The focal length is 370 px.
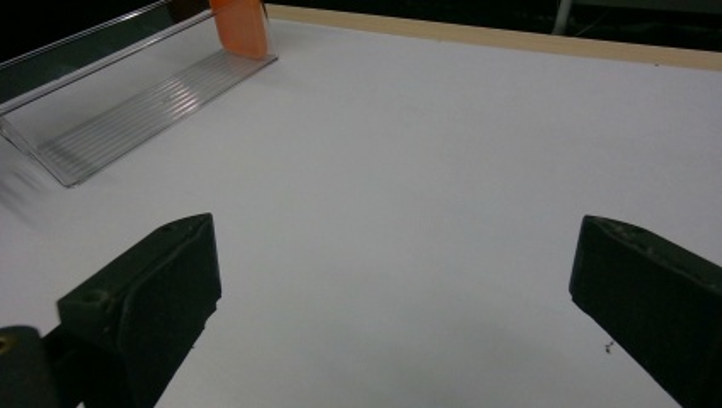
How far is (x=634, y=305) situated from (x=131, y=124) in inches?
16.05

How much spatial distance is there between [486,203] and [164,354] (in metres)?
0.205

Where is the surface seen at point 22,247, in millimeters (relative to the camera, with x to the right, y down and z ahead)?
(-236, 31, 257)

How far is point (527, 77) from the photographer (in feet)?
1.081

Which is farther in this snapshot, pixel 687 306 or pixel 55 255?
pixel 55 255

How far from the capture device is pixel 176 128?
0.344m

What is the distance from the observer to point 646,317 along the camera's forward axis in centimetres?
7.3

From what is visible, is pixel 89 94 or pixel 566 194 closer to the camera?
pixel 566 194

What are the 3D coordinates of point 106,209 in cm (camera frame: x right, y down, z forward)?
(-18.9, 0.5, 27.4)

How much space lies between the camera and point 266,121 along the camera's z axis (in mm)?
333

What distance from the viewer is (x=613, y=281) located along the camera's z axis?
7.9 cm

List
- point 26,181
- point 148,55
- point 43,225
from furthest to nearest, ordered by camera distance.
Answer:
point 148,55, point 26,181, point 43,225

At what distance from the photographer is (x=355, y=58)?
1.316ft

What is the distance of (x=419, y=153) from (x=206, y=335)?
18.3 cm

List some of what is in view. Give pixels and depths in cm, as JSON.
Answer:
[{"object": "case", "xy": [239, 26], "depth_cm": 41.5}, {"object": "rack", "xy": [128, 102], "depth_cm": 39.0}]

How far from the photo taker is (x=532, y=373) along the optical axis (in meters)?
0.162

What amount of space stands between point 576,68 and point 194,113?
1.173 feet

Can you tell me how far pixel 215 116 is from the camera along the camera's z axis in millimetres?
350
